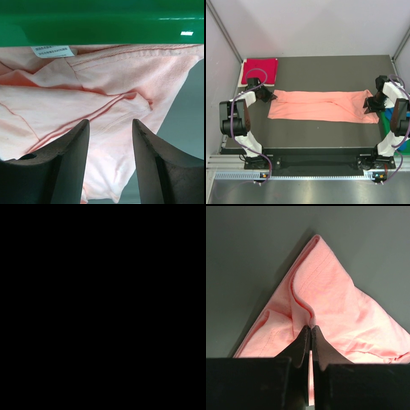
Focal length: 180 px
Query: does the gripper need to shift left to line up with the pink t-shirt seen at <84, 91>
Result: Yes.
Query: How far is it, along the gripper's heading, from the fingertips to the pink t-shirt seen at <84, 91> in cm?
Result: About 2.8 cm.
